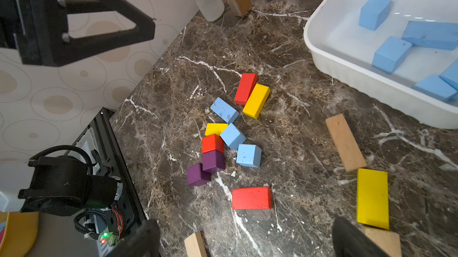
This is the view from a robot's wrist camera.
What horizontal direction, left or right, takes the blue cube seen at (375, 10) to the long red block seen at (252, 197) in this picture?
Left.
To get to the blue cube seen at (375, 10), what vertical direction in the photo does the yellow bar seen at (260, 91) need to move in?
Up.
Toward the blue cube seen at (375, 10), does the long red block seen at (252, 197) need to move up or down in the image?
Up.
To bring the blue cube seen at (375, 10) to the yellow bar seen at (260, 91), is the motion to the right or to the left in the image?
Left.
